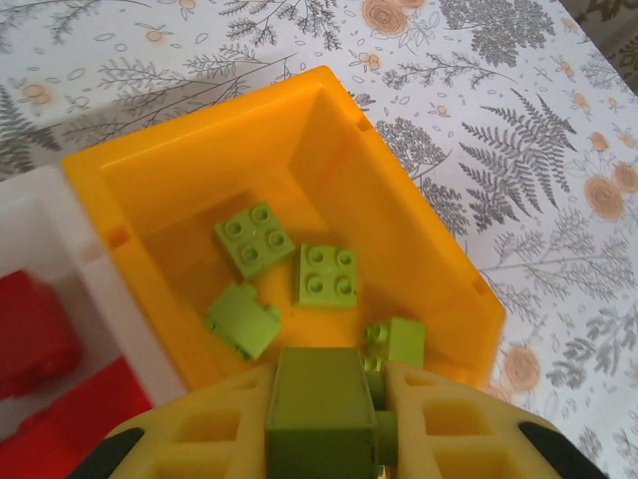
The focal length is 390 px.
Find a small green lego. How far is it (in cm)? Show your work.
Position in the image: (253, 237)
Opposite edges: (238, 214), (270, 264)
Span in pixels = √((270 - 238)² + (264 - 214)²) = 59 px
Real span ≈ 3.2 cm
Distance = focal length × real span / span in pixels = 390 × 3.2 / 59 = 21.2 cm
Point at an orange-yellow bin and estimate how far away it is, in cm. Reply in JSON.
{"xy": [293, 145], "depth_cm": 21.4}
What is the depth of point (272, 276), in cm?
21.7
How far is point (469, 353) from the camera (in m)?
0.185
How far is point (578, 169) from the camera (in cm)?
32.6
